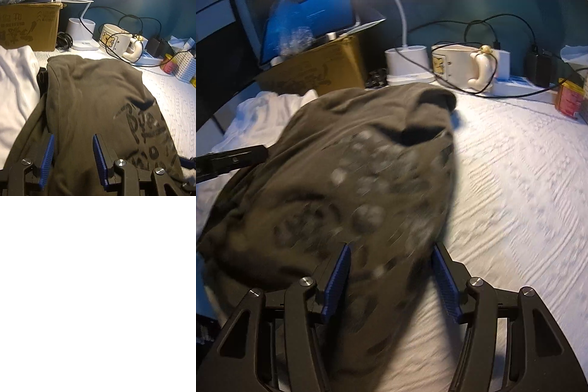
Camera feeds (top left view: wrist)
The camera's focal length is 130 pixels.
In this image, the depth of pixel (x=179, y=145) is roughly 234 millimeters.
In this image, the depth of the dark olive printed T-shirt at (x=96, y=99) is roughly 197 millimeters.
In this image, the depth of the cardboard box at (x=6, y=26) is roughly 194 millimeters.
